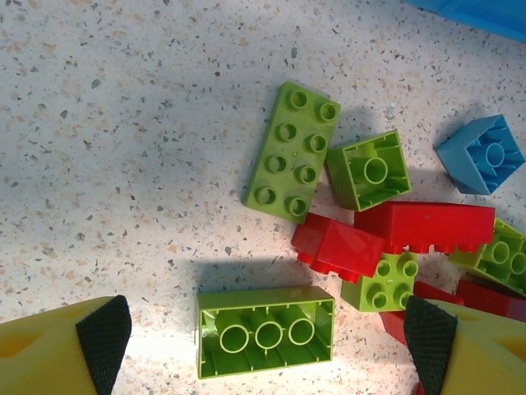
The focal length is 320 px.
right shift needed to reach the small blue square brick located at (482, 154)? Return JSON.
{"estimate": true}
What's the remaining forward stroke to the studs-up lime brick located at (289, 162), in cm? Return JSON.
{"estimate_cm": 7.9}
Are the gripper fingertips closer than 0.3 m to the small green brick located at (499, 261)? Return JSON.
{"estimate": true}
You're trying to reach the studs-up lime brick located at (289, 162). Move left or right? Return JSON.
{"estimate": "right"}
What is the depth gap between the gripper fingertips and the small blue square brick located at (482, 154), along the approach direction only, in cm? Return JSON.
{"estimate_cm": 9.8}
